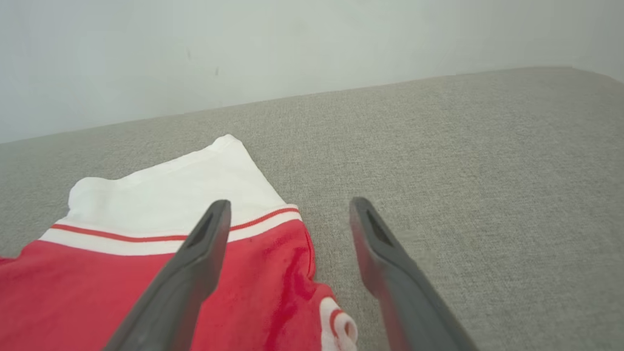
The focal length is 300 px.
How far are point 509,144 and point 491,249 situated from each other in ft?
0.347

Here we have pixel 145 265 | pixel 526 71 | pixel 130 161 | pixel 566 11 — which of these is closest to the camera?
pixel 145 265

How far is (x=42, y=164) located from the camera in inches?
11.22

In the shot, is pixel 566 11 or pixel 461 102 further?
pixel 566 11

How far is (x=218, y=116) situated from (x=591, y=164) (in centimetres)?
32.3

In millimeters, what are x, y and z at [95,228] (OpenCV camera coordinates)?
(-140, 34, 184)

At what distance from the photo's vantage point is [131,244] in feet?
0.564

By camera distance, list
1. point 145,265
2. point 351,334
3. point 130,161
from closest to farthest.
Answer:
point 351,334, point 145,265, point 130,161

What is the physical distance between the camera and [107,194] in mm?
215

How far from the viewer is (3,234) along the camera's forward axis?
7.86 inches

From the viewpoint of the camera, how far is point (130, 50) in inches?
18.55

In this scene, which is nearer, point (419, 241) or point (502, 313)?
point (502, 313)

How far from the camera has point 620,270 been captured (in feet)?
0.446

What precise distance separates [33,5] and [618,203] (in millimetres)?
705

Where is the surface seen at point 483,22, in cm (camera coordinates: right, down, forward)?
(25.9, -22.9, 46.3)

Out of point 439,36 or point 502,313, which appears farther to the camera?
point 439,36

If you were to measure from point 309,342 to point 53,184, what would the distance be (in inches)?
10.45

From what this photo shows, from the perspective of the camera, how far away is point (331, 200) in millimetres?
190

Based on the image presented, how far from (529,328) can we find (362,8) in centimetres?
45.1

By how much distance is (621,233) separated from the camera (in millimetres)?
152

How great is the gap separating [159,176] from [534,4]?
559 mm

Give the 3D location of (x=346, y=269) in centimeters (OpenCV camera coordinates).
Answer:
(1.8, 4.8, 14.9)

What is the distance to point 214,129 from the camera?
298 mm
